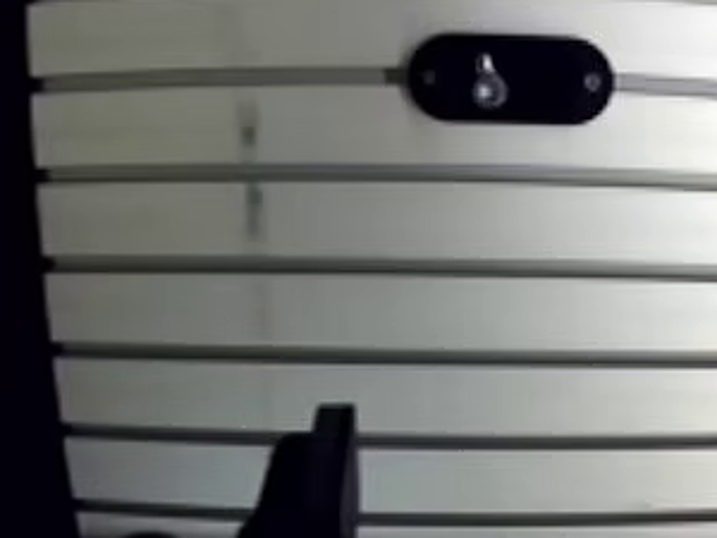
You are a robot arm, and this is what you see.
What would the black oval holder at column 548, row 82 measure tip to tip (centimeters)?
~10.8 cm
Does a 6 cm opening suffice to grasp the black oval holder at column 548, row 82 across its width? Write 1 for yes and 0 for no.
1
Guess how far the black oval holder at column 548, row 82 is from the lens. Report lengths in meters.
~0.448 m
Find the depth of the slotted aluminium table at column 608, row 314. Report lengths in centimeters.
~49.6 cm
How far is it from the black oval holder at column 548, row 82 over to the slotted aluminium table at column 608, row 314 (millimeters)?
~131 mm
